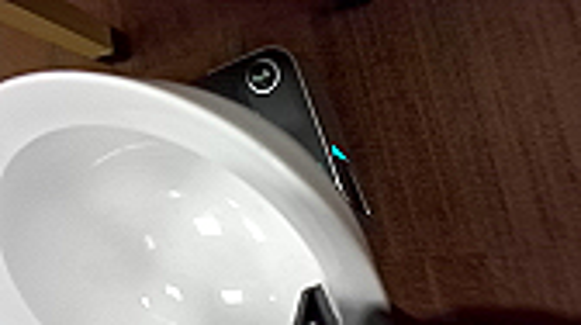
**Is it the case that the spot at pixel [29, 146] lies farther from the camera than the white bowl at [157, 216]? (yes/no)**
no

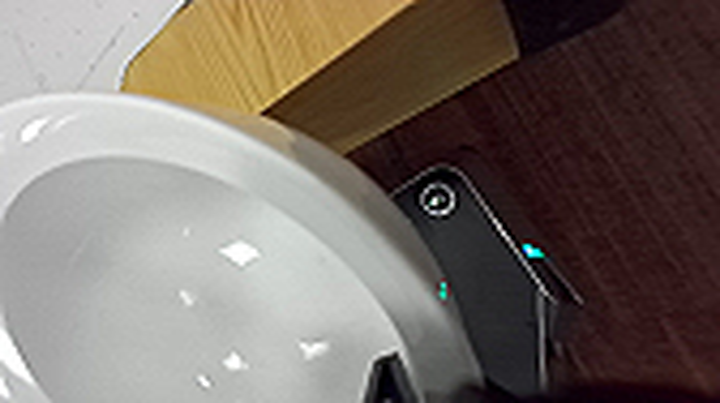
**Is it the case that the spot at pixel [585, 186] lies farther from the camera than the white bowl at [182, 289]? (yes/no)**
yes

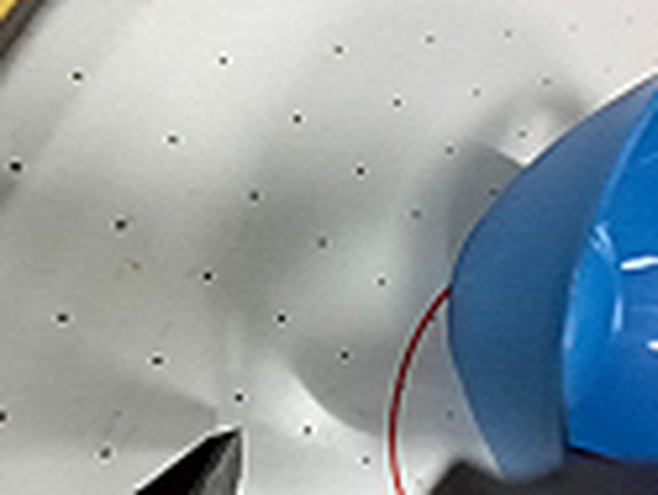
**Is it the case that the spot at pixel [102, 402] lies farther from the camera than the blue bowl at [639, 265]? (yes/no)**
no

